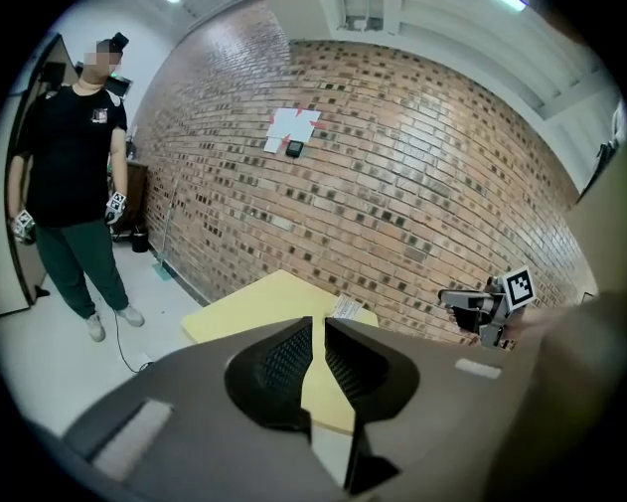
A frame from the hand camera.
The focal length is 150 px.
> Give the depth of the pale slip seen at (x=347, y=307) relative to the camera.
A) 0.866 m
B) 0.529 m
B
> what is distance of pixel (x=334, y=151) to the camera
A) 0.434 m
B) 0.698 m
B
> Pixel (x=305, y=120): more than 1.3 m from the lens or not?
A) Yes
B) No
B
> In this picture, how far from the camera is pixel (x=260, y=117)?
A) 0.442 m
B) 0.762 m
B
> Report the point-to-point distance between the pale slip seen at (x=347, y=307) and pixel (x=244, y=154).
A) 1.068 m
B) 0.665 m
A
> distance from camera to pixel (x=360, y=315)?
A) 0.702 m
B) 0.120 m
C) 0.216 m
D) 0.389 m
A
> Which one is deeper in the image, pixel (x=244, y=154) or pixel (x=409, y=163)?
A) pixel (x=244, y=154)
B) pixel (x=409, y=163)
A
